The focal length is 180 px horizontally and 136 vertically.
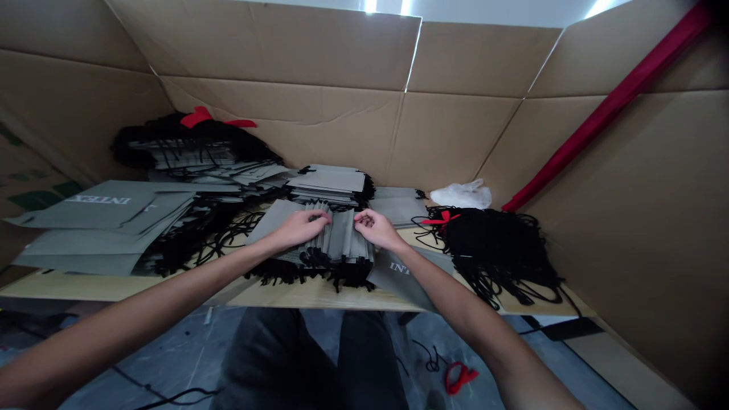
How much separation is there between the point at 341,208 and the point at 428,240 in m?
0.277

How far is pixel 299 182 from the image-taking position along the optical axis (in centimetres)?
48.4

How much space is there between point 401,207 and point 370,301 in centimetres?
39.2

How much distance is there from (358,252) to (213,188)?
1.433 ft

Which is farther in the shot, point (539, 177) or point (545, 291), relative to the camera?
point (539, 177)

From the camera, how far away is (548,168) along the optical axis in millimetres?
425

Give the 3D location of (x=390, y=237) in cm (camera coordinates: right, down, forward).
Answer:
(5.5, 8.5, 35.9)

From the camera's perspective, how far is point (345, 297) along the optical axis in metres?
0.344

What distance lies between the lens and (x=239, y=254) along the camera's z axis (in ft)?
0.828

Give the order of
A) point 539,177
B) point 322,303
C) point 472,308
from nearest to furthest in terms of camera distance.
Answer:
point 472,308
point 322,303
point 539,177

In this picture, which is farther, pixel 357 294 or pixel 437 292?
pixel 357 294

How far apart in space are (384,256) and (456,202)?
16.46 inches

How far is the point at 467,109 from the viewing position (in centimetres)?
56.2

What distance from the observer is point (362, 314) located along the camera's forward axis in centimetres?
54.4

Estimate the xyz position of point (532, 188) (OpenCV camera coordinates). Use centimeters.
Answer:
(43.8, -6.0, 46.1)

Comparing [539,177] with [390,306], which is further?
[539,177]

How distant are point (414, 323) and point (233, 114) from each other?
1.376 m

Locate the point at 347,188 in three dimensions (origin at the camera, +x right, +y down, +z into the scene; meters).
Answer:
(-0.040, -0.065, 0.485)

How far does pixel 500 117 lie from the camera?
569 mm

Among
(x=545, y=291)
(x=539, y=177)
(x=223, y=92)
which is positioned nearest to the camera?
(x=545, y=291)

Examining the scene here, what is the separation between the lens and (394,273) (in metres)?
0.386

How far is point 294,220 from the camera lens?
1.024 ft

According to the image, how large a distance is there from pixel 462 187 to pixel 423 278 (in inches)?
19.00
